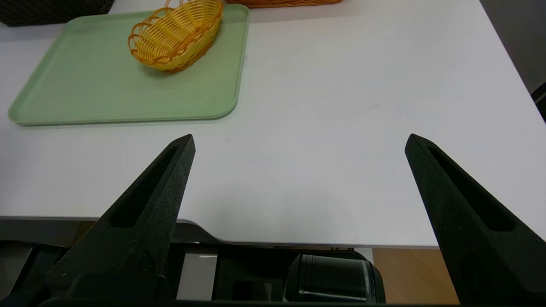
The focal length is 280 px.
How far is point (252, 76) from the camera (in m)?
0.436
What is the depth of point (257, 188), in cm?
34.0
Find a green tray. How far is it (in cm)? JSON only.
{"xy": [90, 85], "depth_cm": 46.4}
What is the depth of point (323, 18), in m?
0.487
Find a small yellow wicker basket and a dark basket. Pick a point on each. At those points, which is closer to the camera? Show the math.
Small yellow wicker basket: pixel (171, 39), depth ≈ 47.5 cm
Dark basket: pixel (44, 14), depth ≈ 55.5 cm
Comparison: 47.5 < 55.5
Answer: small yellow wicker basket
